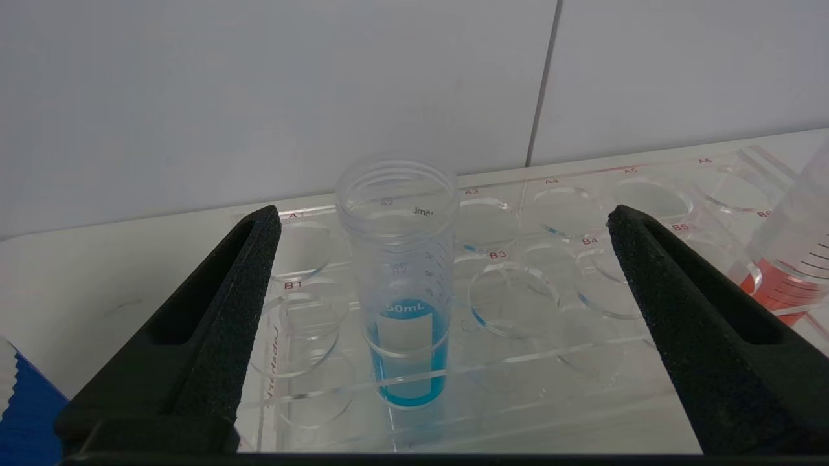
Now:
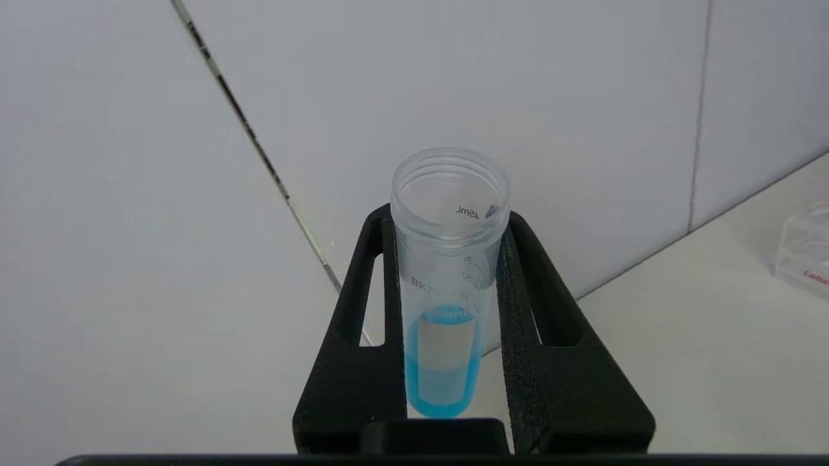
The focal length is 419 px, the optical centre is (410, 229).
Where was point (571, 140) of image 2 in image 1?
out of view
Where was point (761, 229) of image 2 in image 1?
out of view
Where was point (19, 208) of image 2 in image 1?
out of view
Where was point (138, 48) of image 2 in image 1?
out of view
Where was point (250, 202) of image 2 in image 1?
out of view
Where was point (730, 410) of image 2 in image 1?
out of view
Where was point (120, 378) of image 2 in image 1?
out of view
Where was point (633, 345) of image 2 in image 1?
out of view
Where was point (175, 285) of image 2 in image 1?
out of view
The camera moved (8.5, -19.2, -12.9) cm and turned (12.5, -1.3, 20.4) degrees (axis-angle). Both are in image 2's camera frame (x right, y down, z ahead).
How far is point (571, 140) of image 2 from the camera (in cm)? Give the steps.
Match in image 1: out of view, so can't triangulate
Depth ≈ 36.7 cm
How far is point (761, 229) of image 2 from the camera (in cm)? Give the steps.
Match in image 1: out of view, so can't triangulate
Depth ≈ 46.9 cm
